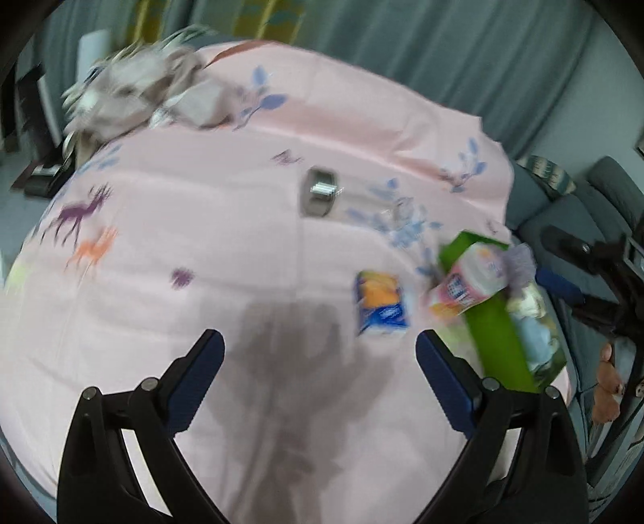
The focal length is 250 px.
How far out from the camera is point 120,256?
7.85 inches

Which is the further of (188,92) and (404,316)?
(188,92)

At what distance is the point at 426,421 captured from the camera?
0.674 feet

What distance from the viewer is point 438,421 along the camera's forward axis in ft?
0.683

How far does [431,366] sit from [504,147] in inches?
60.85

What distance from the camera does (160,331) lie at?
17.9 cm

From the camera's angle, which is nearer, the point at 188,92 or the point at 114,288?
the point at 114,288

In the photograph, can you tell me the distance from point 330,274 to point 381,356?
0.111 m

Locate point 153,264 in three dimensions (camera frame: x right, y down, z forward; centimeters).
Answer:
(-17.5, 0.0, 21.3)

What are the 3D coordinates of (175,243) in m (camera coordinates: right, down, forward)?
(-0.162, -0.023, 0.237)

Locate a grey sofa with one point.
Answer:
(604,194)

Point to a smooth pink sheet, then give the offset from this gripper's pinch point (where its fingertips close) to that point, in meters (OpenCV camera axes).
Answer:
[201, 242], offset (-0.134, -0.059, 0.121)

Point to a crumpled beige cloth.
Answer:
(149,97)

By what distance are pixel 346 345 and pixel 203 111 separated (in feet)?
1.552

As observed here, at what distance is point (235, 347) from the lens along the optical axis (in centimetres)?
19.9

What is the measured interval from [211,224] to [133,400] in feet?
0.813

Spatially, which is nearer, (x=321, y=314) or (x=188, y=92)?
(x=321, y=314)

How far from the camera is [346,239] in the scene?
33.6cm

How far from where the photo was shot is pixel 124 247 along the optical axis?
0.207 m

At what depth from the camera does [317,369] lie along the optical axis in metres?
0.212
